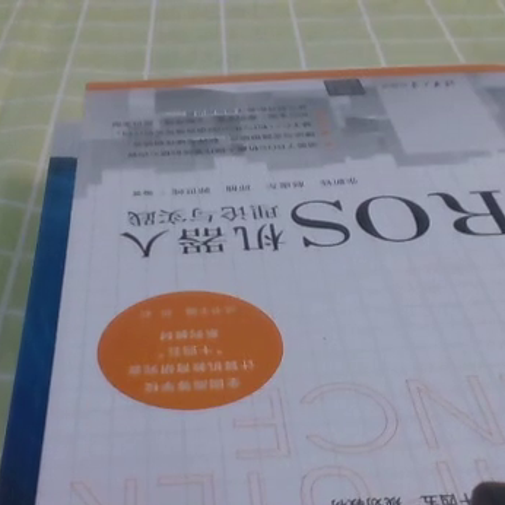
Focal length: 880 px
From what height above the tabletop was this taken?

Around 21.6 cm.

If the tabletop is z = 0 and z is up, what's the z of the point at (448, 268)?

Around 6.2 cm.

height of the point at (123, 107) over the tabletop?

Around 6.2 cm.

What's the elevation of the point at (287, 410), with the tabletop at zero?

Around 6.2 cm.

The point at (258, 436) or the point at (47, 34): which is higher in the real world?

The point at (258, 436).

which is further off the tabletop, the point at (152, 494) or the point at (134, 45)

The point at (152, 494).

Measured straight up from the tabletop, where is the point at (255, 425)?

Around 6.1 cm.

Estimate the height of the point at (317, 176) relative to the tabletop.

Around 6.2 cm.

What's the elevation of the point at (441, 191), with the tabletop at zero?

Around 6.2 cm.

